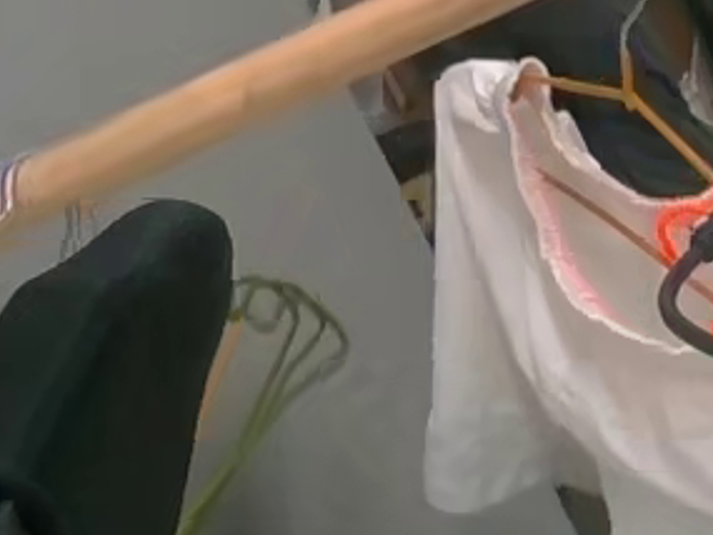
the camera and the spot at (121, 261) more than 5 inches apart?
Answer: No
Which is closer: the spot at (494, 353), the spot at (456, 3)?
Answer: The spot at (456, 3)
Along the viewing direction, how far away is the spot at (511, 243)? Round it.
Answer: 18 inches
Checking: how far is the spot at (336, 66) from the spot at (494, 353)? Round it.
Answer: 7 inches
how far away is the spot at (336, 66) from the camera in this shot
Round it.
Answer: 15 inches
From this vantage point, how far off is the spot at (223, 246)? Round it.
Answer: 4 inches
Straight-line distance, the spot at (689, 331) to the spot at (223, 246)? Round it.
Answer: 11 inches
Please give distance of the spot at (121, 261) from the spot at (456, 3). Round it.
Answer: 11 inches
